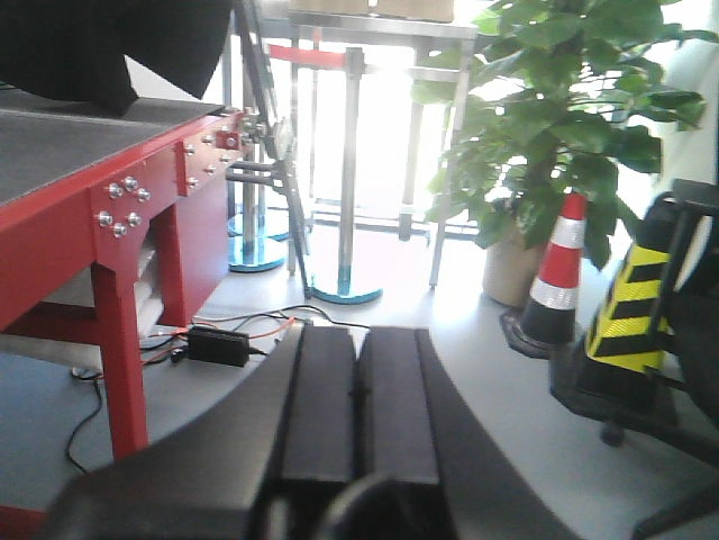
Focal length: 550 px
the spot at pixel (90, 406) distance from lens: 143.4cm
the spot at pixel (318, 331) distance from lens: 11.4cm
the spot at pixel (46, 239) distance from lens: 59.0cm
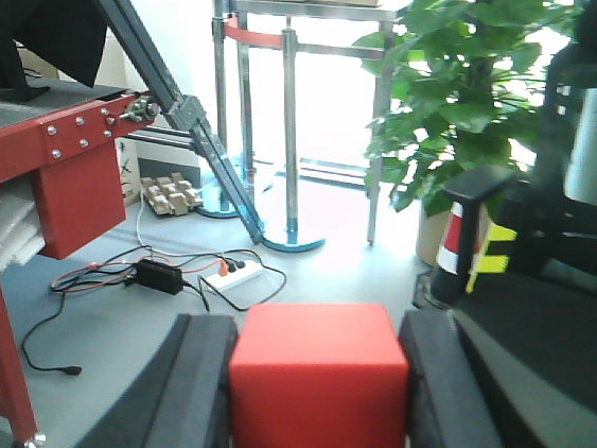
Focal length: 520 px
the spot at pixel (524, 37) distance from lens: 153.0cm
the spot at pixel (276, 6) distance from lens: 190.2cm
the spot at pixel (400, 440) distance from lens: 9.3cm
